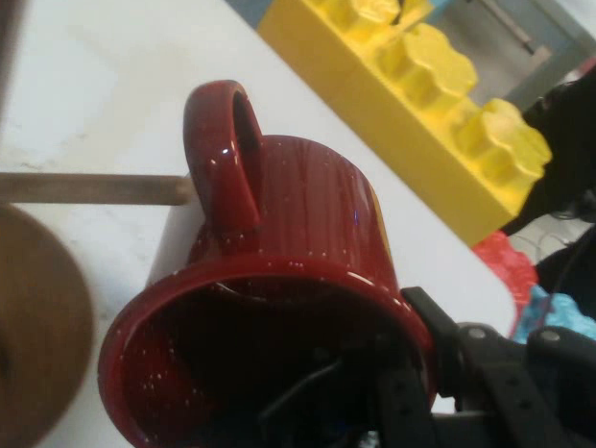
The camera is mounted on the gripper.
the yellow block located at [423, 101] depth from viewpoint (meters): 0.79
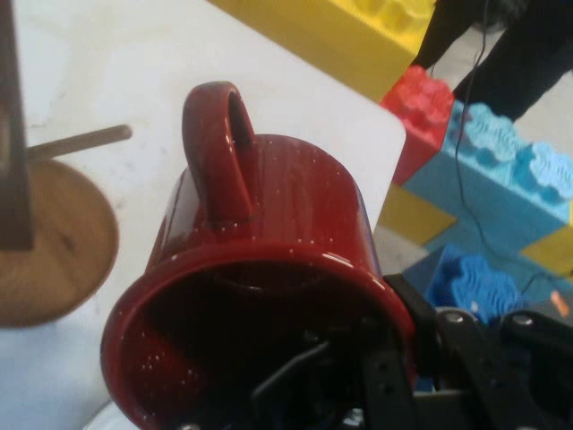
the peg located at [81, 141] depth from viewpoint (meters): 0.33
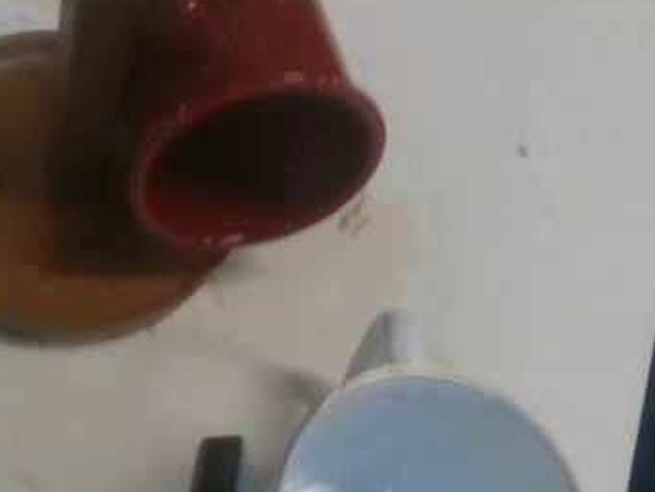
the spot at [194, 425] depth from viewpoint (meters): 0.47
